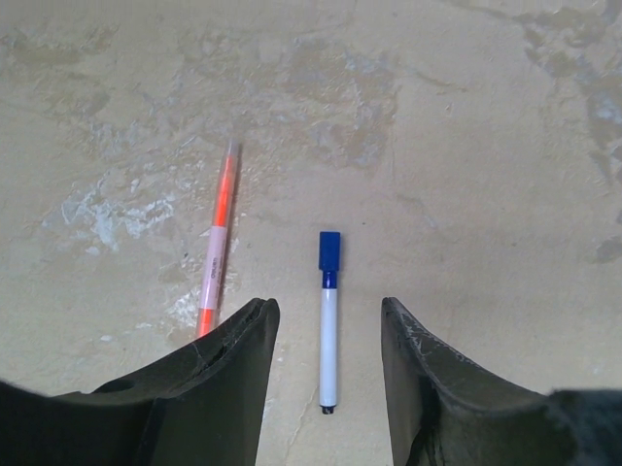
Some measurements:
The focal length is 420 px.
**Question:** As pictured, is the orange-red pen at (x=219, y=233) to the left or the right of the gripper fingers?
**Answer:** left

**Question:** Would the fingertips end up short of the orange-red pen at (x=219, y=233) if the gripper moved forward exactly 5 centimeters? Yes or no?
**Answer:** yes

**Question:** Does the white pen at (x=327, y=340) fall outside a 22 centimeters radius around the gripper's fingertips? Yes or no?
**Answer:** no

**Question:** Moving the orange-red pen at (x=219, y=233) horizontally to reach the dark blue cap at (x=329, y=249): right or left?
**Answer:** right

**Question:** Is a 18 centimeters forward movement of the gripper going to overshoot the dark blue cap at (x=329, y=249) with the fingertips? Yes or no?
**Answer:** yes

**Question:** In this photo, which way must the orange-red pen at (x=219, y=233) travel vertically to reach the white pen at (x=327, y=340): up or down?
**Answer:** down

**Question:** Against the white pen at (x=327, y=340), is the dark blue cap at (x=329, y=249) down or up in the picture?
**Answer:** up

